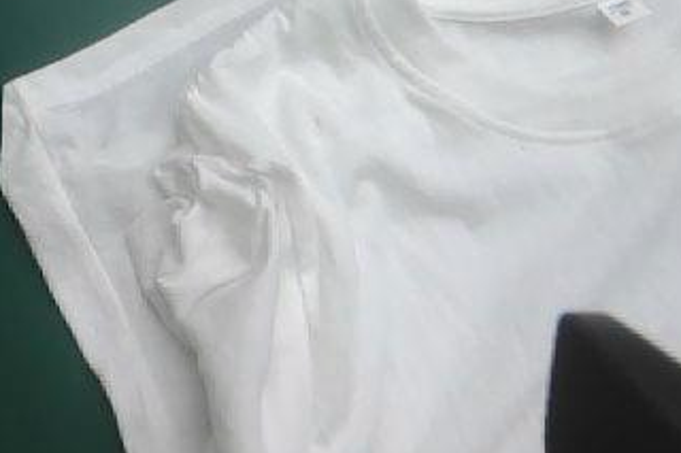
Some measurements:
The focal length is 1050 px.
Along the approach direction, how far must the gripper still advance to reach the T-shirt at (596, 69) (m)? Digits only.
0.294
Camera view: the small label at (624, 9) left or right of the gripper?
right
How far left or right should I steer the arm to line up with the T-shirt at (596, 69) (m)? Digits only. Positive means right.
0.147
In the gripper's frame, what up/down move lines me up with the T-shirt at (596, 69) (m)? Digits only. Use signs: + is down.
0.058
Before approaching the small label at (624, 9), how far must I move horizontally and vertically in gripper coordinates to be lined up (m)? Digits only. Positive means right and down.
(0.161, 0.037)
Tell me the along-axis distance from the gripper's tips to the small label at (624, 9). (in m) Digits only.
0.308
